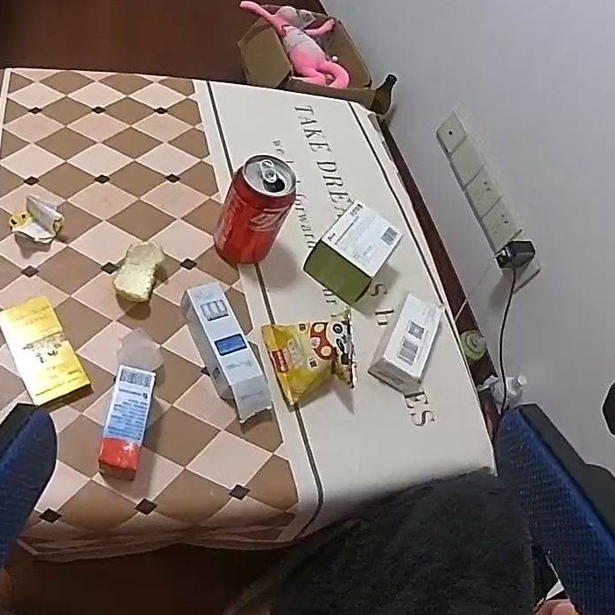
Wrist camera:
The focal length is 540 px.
- Suppose someone pokes the white box at (406, 341) so it slides left in the picture; does it go away from the centre or toward the centre of the frame?
- toward the centre
- Would swinging the camera right bring the yellow box at (44, 350) closer to the middle of the image?
- no
